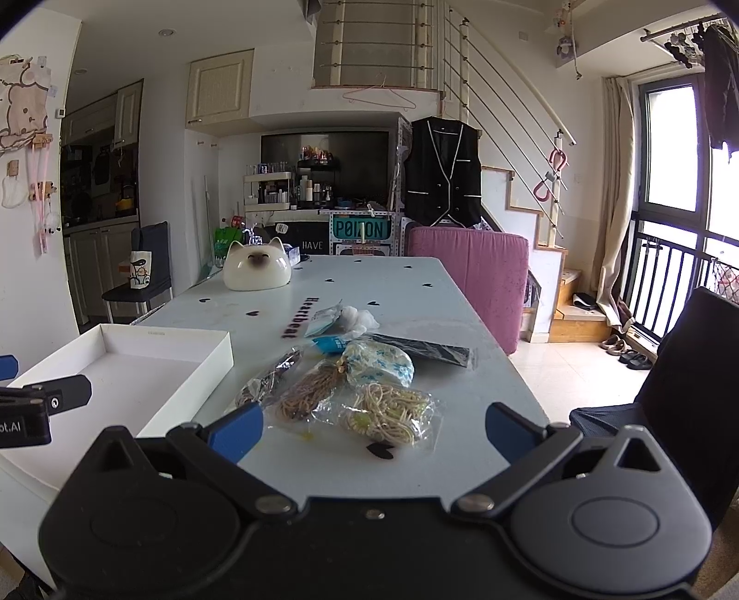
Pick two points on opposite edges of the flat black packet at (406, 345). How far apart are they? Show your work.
Actual span ≈ 17.3 cm
Opposite edges: (363, 336), (473, 359)
Span in the image = √((473 - 363)² + (359 - 336)²) = 112 px
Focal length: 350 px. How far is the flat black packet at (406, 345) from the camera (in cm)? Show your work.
Distance from the camera = focal length × actual span / span in the image = 350 × 17.3 / 112 = 54.1 cm
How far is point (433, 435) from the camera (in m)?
0.335
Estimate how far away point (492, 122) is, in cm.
177.7
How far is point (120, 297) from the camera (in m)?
1.713
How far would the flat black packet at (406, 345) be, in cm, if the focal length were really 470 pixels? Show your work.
Distance from the camera = focal length × actual span / span in the image = 470 × 17.3 / 112 = 72.6 cm
